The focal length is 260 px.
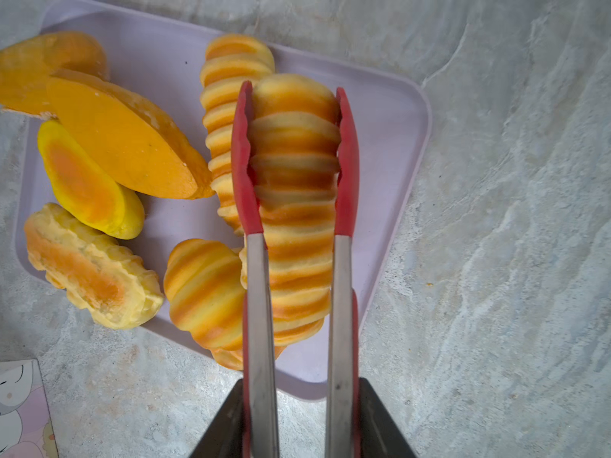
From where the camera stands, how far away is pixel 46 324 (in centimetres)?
29.3

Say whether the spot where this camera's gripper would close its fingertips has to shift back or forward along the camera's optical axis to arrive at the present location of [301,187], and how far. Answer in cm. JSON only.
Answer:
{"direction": "forward", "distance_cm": 2.8}

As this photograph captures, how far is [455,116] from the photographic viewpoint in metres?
0.212

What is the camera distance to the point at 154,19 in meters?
0.245

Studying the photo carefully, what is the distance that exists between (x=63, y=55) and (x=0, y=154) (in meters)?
0.187

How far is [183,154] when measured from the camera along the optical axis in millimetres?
211

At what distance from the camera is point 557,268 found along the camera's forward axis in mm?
203

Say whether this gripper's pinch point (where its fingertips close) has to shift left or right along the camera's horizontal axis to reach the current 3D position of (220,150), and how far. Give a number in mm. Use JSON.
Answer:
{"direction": "left", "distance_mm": 65}

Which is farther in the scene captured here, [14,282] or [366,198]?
[14,282]

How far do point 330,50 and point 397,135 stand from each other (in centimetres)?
8.9

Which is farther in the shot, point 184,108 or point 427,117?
point 184,108

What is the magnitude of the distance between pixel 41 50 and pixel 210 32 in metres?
0.132

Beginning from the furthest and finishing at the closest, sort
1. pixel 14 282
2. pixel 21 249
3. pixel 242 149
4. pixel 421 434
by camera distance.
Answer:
pixel 14 282 > pixel 21 249 > pixel 421 434 > pixel 242 149

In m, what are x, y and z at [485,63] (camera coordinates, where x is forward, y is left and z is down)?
(0.208, -0.137, -0.117)

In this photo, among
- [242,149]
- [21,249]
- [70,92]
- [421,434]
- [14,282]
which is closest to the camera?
[242,149]

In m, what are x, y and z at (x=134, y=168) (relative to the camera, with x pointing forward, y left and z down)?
(0.216, 0.142, -0.047)

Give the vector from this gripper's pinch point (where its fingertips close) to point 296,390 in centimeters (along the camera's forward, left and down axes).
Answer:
(14.1, 0.6, 8.4)

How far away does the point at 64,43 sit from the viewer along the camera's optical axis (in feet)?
0.698

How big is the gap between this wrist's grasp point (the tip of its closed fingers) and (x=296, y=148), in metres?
0.094

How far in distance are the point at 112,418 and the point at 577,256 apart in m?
0.480

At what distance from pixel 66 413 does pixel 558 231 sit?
0.537 meters

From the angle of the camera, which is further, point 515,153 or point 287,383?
point 287,383

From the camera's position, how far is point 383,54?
0.220 metres

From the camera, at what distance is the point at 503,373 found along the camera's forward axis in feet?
0.691

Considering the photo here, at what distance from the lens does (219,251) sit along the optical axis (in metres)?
0.194

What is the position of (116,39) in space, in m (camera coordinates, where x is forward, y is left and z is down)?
(0.258, 0.183, -0.170)

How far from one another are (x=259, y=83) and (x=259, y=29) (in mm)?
152
